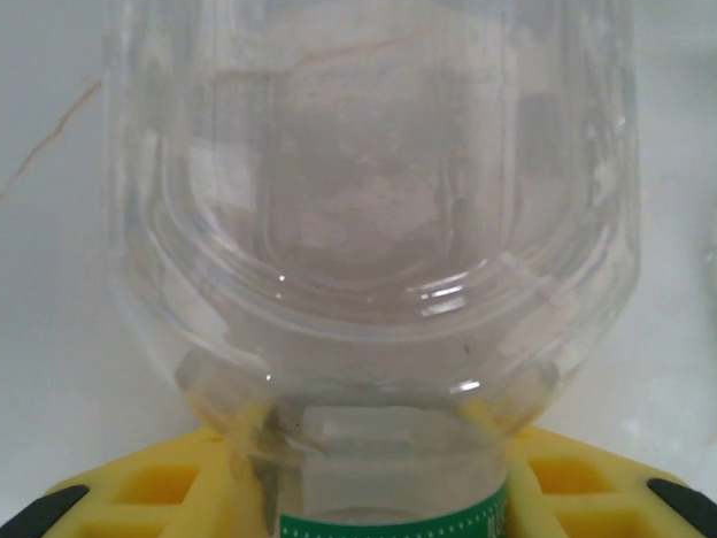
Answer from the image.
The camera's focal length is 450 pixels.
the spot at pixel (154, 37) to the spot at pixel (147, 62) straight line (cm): 0.6
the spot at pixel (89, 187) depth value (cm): 9.5
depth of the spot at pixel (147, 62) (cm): 9.9
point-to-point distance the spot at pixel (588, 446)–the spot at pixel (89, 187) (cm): 10.8
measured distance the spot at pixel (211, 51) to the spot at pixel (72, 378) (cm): 7.7
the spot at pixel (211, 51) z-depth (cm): 10.0
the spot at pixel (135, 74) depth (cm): 9.8
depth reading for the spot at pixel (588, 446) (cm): 7.3
